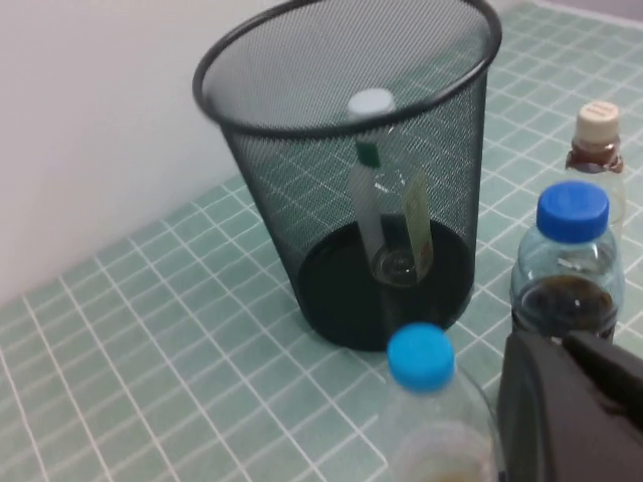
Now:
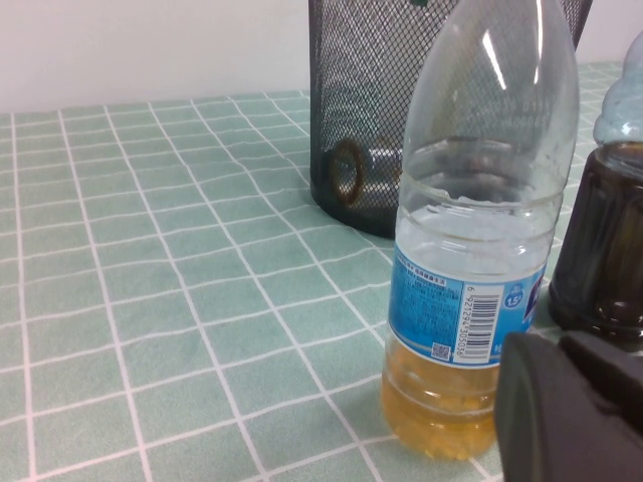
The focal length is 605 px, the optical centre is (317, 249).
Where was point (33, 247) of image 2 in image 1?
[114, 460]
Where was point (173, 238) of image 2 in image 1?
[213, 411]
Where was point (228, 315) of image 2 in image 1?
out of view
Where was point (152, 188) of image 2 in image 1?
[175, 354]
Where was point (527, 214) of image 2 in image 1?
out of view
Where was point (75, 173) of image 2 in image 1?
[108, 357]
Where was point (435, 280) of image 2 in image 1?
out of view
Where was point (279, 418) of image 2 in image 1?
out of view
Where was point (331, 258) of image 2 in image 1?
[340, 392]
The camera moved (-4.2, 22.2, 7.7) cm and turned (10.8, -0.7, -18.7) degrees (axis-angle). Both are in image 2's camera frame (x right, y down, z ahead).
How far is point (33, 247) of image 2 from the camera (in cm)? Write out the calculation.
Match in image 1: (114, 460)
Lens distortion: small
Corrected for the turn = (114, 460) rotated by (-10.8, 0.7, 18.7) degrees = (27, 511)
Shift in y = 511 − 247 = 264 px
Pixels from centre = 511 − 249 = 262 px
Depth = (focal length × move down − pixels from centre × move ahead) / shift = (605 × 22.2 − 262 × 7.7) / 264 = (13431 − 2017.4) / 264 = 11413.6 / 264 = 43.2 cm
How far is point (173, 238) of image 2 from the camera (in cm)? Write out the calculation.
Match in image 1: (213, 411)
Lens distortion: small
Corrected for the turn = (213, 411) rotated by (-10.8, 0.7, 18.7) degrees = (145, 494)
Shift in y = 494 − 238 = 256 px
Pixels from centre = 494 − 249 = 245 px
Depth = (focal length × move down − pixels from centre × move ahead) / shift = (605 × 22.2 − 245 × 7.7) / 256 = (13431 − 1886.5) / 256 = 11544.5 / 256 = 45.1 cm
